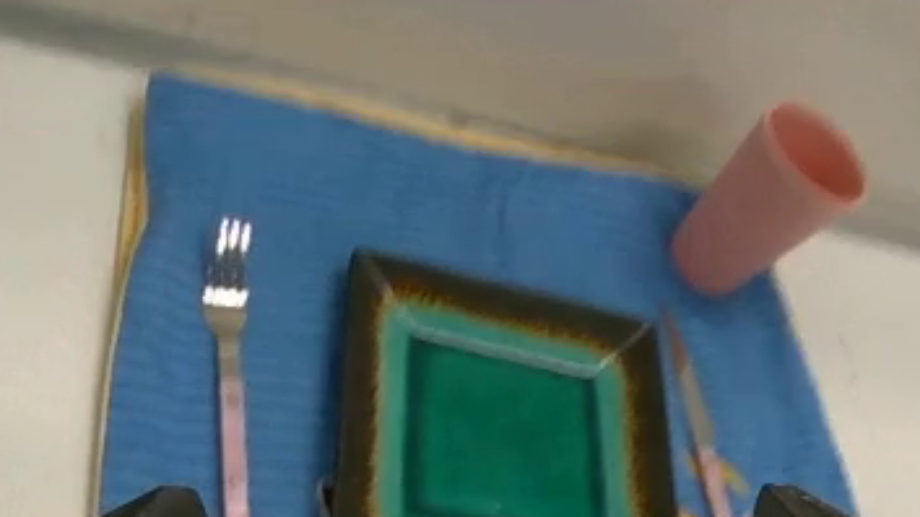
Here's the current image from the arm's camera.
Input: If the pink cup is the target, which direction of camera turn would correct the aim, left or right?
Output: right
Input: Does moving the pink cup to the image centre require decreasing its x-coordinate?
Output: yes
